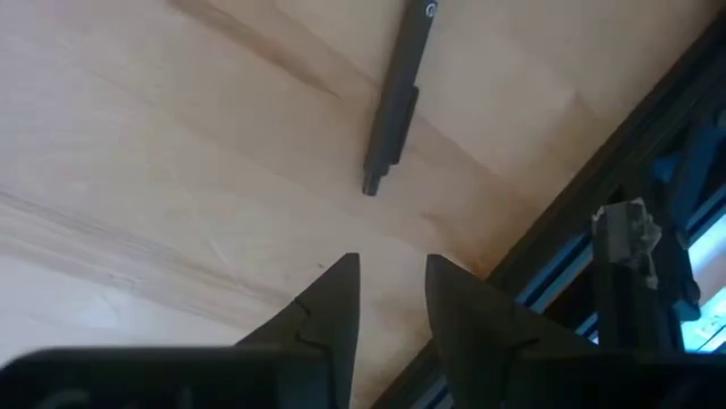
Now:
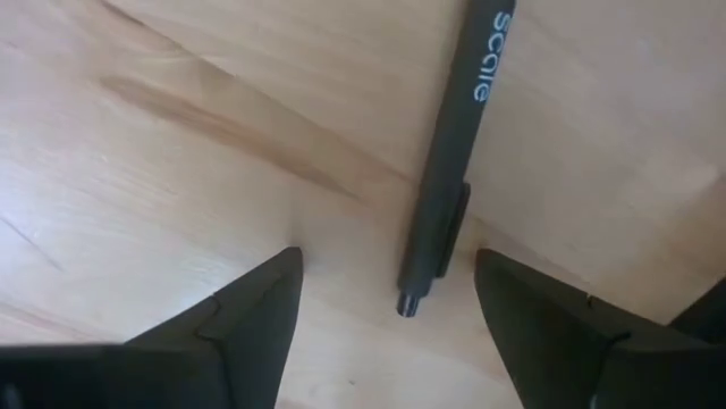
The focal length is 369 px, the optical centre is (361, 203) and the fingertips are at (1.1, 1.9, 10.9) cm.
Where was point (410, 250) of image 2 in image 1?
[372, 140]
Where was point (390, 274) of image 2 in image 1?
[357, 161]
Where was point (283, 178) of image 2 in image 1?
[279, 76]
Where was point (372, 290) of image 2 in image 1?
[341, 177]
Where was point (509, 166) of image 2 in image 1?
[446, 77]
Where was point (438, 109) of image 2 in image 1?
[397, 26]
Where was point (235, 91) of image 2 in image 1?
out of view
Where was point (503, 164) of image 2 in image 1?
[442, 75]
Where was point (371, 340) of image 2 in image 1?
[338, 222]
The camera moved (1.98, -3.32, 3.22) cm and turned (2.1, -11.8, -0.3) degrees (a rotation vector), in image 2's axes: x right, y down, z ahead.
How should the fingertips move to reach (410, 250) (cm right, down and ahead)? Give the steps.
Match in image 1: (372, 140)
Lens distortion: small
Without the rotation = (372, 140) rotated by (-2.1, 11.8, 0.3) degrees = (450, 153)
Shift in y = 153 - 250 = -97 px
Pixels from centre = 153 - 203 = -50 px
Depth = (focal length · move down - pixels from centre · move ahead) / shift = (369 · (-3.32) - (-50) · 3.22) / (-97) = (-1225.08 - (-161)) / (-97) = -1064.08 / (-97) = 11.0 cm
Right of the camera = (x - centre x) · depth / focal length = (410 - 361) · 11.0 / 369 = 1.5 cm
Down from the camera = (y - centre y) · depth / focal length = (250 - 203) · 11.0 / 369 = 1.4 cm
Offset = (right, down, depth) - fingertips = (1.5, 1.4, 11.0) - (1.1, 1.9, 10.9) = (0.4, -0.5, 0.1) cm
Between the fingers? yes
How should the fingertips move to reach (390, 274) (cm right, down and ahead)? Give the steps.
Match in image 1: (357, 161)
Lens distortion: small
Without the rotation = (357, 161) rotated by (-2.1, 11.8, 0.3) degrees = (434, 174)
Shift in y = 174 - 274 = -100 px
Pixels from centre = 174 - 203 = -29 px
Depth = (focal length · move down - pixels from centre · move ahead) / shift = (369 · (-3.32) - (-29) · 3.22) / (-100) = (-1225.08 - (-93.38)) / (-100) = -1131.7 / (-100) = 11.3 cm
Right of the camera = (x - centre x) · depth / focal length = (390 - 361) · 11.3 / 369 = 0.9 cm
Down from the camera = (y - centre y) · depth / focal length = (274 - 203) · 11.3 / 369 = 2.2 cm
Offset = (right, down, depth) - fingertips = (0.9, 2.2, 11.3) - (1.1, 1.9, 10.9) = (-0.2, 0.3, 0.4) cm
Between the fingers? yes
